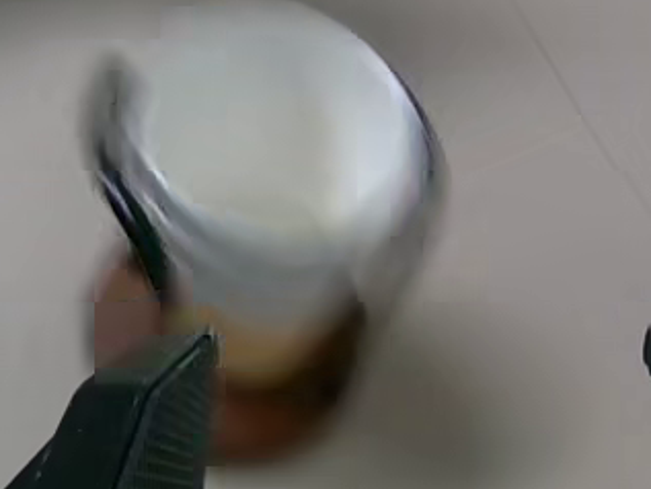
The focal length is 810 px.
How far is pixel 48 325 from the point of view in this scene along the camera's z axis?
323 millimetres

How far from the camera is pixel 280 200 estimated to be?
21.7 centimetres

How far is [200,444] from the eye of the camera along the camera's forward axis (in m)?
0.093

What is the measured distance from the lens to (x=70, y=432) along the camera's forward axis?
0.072 meters

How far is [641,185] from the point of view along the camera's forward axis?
419mm

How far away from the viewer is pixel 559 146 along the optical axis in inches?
16.56

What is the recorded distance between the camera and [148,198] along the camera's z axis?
21.1 cm

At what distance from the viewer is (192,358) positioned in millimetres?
89
